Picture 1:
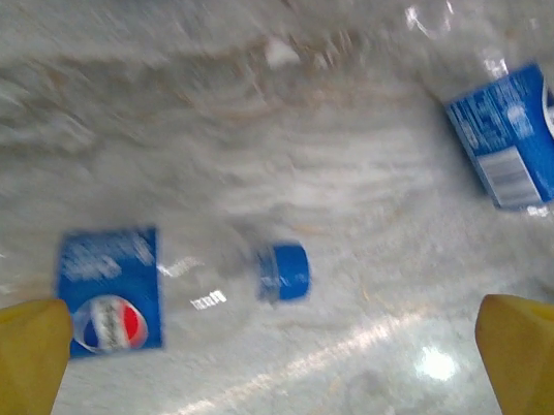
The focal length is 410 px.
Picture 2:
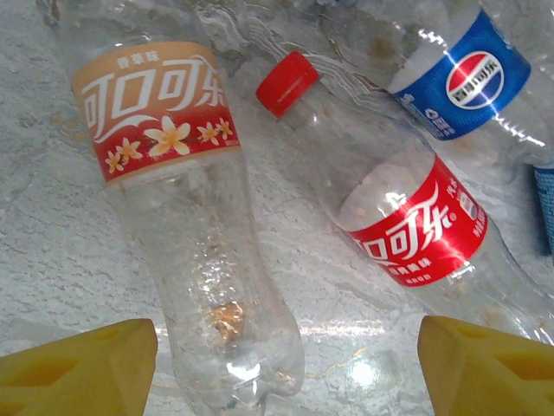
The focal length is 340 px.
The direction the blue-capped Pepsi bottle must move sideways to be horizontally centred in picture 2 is left.
